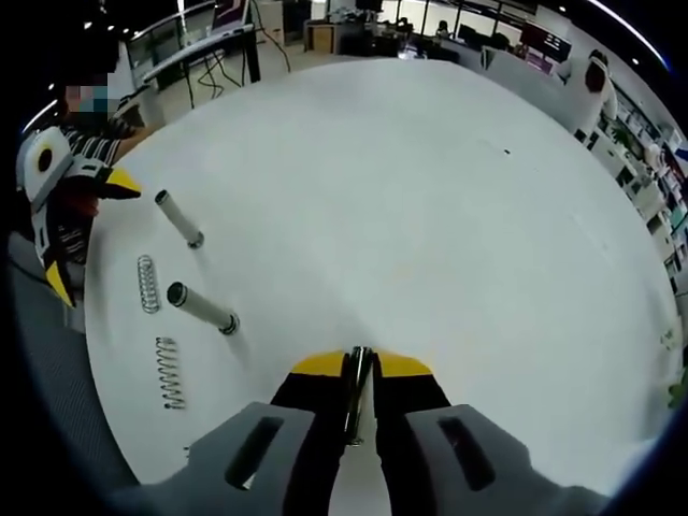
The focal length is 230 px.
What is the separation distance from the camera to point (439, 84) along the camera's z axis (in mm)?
405

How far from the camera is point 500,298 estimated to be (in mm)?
143

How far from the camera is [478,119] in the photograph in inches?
12.27

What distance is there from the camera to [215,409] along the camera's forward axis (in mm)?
99

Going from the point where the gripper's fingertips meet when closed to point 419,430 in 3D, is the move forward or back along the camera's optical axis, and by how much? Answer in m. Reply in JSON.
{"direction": "back", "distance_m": 0.078}

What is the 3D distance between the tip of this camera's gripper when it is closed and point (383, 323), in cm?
2.7

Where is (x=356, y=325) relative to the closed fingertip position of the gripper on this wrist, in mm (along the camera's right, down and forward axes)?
(-2, -19, 9)

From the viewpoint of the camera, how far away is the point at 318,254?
0.159 meters

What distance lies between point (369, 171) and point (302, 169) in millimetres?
65

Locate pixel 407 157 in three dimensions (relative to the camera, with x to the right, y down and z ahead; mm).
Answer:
(59, -105, 224)

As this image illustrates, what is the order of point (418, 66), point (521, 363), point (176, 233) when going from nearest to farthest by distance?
point (521, 363) → point (176, 233) → point (418, 66)

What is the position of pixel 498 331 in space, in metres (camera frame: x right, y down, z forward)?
(0.103, 0.054, 0.130)

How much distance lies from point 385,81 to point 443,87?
146mm

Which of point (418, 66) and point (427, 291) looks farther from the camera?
point (418, 66)

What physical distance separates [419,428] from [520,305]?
146 mm

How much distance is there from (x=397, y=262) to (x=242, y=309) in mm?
111

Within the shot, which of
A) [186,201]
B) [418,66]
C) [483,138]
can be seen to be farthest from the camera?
[418,66]

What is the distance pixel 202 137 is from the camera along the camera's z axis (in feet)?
0.848

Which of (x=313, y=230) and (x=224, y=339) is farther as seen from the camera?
(x=313, y=230)

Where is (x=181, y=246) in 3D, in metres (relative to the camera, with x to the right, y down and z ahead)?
(-0.151, -0.007, 0.159)

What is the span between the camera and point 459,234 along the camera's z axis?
17.2 cm

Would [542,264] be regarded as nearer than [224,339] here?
No

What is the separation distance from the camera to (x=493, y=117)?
1.092ft

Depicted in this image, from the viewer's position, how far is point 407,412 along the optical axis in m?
0.060

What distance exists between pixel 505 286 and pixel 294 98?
15.82 inches

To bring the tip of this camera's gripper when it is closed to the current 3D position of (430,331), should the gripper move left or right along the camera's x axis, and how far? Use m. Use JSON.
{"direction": "right", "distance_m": 0.045}

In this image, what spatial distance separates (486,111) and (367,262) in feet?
1.491
